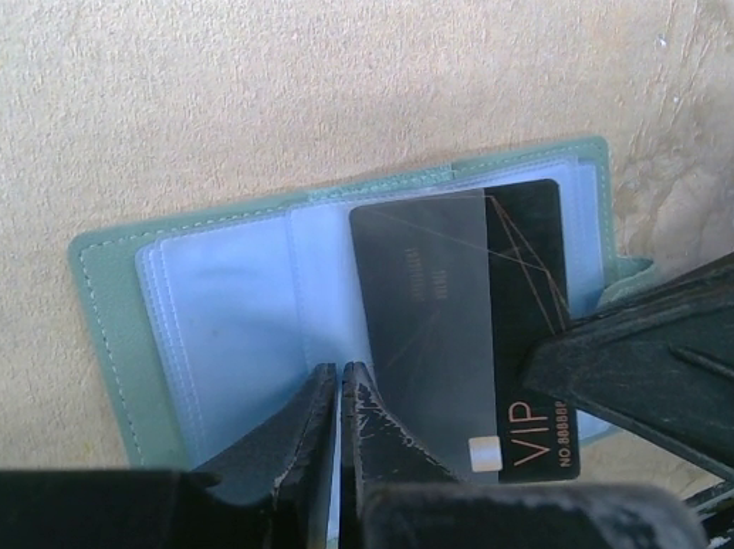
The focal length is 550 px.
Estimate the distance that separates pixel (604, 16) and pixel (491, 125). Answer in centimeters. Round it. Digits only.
6
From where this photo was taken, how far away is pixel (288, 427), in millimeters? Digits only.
96
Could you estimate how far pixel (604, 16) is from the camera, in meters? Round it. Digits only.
0.18
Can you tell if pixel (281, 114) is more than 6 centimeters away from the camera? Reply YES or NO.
YES
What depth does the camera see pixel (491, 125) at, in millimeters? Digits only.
166
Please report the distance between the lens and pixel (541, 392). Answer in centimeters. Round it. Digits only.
14
